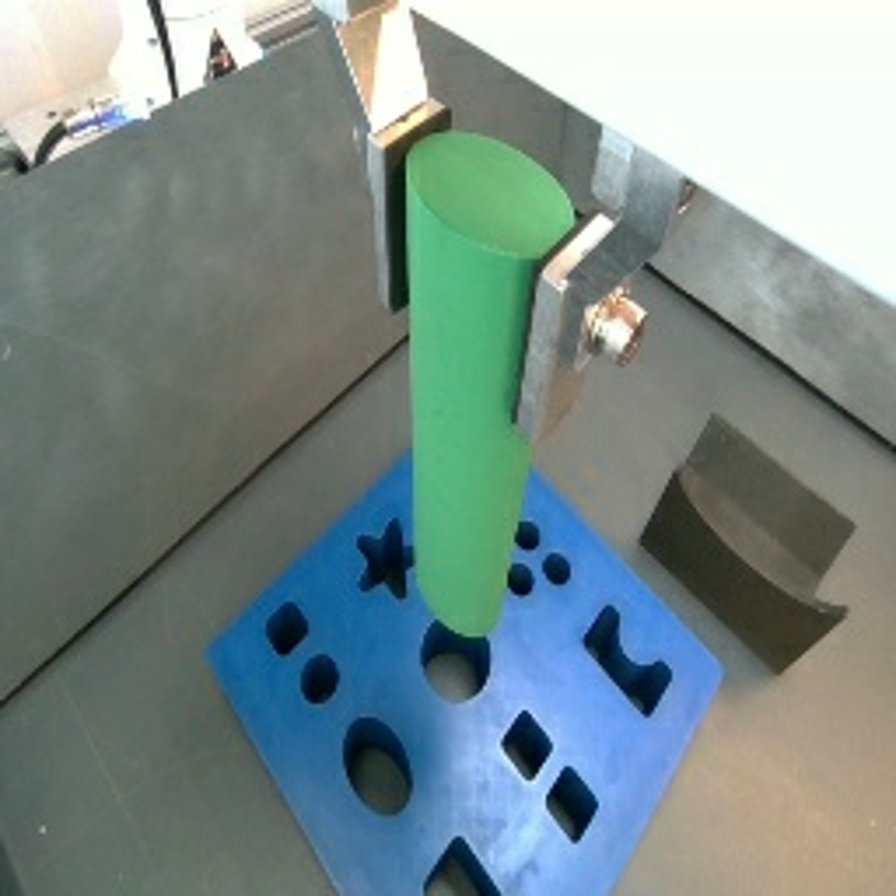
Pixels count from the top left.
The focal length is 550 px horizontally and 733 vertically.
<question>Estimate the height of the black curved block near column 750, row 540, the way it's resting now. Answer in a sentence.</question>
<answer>The black curved block near column 750, row 540 stands 6.2 centimeters high.</answer>
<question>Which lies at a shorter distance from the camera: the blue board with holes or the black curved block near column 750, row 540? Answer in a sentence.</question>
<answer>Of the blue board with holes and the black curved block near column 750, row 540, the camera is closer to the blue board with holes.</answer>
